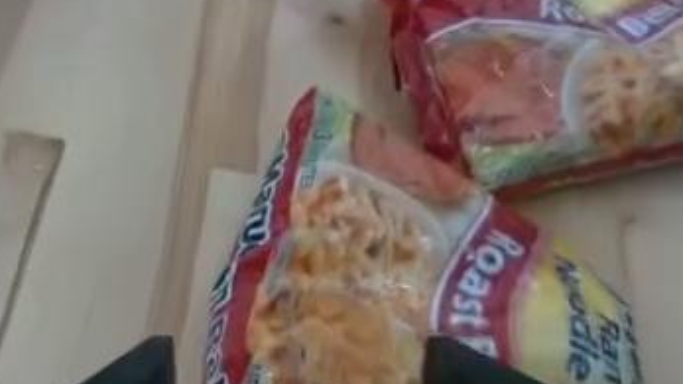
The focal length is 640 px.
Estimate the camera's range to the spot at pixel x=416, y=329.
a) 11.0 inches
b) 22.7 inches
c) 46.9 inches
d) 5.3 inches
d
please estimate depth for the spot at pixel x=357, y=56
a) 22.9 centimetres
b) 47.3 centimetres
a
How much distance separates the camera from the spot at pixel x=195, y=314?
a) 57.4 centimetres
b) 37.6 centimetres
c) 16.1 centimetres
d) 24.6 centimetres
c
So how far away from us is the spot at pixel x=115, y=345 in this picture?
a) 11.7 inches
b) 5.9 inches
b
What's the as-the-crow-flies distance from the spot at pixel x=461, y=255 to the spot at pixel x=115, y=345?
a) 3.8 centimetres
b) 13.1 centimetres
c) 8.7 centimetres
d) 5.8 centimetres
c
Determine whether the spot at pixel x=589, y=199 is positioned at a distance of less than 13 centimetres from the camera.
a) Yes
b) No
b
